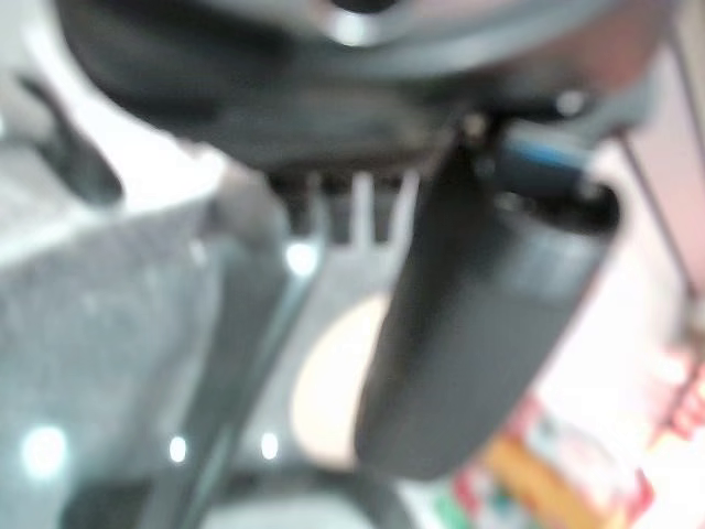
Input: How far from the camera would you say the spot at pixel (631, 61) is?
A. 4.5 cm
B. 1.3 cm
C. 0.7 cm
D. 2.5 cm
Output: A
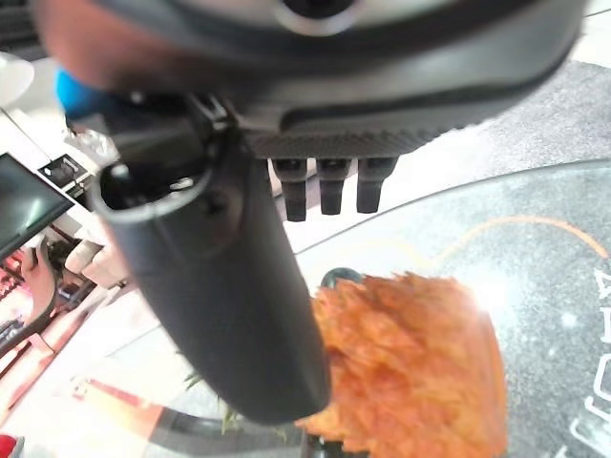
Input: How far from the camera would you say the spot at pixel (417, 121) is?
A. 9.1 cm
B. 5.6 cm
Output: B
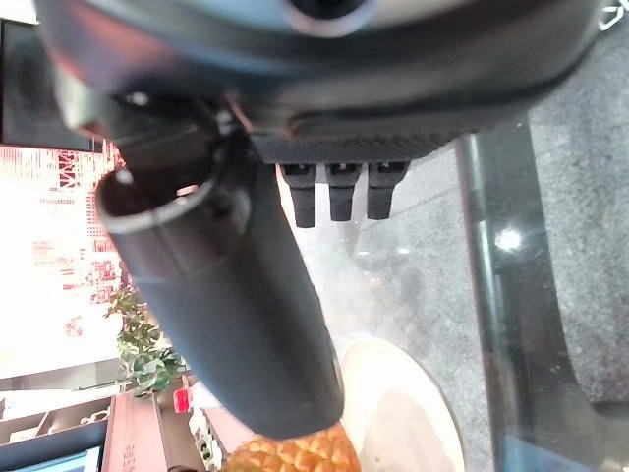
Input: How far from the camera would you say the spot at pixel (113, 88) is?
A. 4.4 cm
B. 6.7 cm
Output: A
